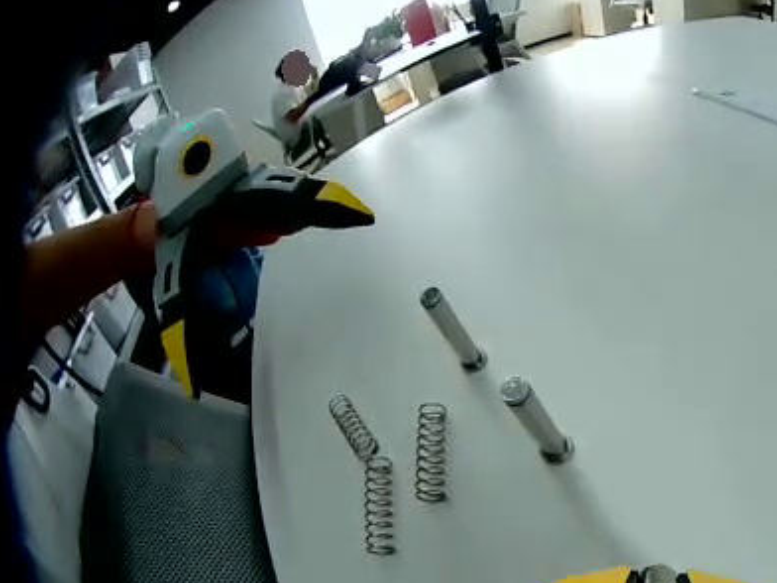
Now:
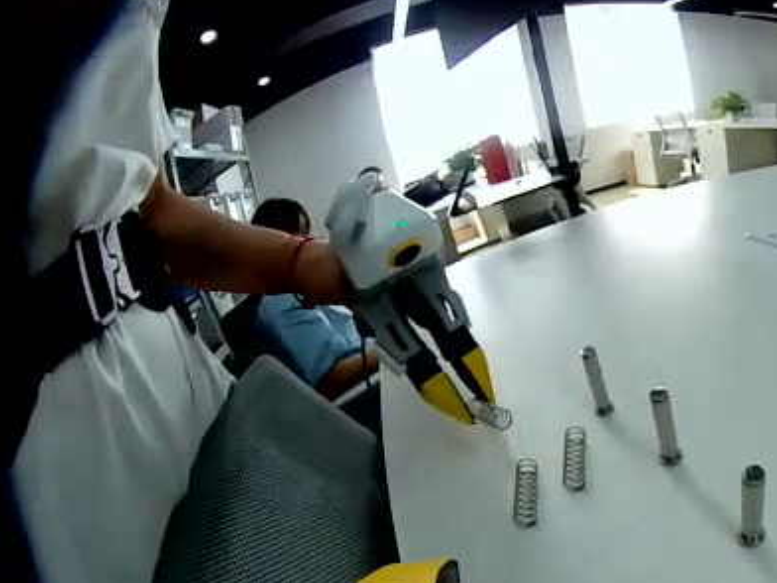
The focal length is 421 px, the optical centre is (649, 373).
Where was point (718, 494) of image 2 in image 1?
[620, 517]
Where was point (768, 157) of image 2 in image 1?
[729, 10]
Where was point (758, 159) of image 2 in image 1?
[717, 11]
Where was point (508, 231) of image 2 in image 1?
[438, 92]
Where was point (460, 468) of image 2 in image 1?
[318, 456]
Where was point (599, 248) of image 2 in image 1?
[508, 112]
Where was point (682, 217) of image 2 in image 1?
[616, 68]
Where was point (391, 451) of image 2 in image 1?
[259, 428]
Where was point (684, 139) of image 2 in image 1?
out of view
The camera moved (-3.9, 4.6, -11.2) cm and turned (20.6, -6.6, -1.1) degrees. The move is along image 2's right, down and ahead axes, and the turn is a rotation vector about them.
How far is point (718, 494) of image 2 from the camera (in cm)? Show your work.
Same point in image 1: (620, 517)
Lens distortion: small
With the camera's turn undone = (620, 517) rotated by (-20.6, 6.6, 1.1) degrees = (663, 719)
Shift in y = 719 - 494 = 225 px
Pixels from centre = 719 - 373 = 346 px
Depth = (focal length * move down - pixels from centre * move ahead) / shift = (421 * 4.6 - 346 * (-11.2)) / 225 = (1936.6 - (-3875.2)) / 225 = 5811.8 / 225 = 25.8 cm
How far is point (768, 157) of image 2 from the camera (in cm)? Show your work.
Same point in image 1: (729, 10)
Lens distortion: too large to triangulate
Estimated depth ~ 376.6 cm
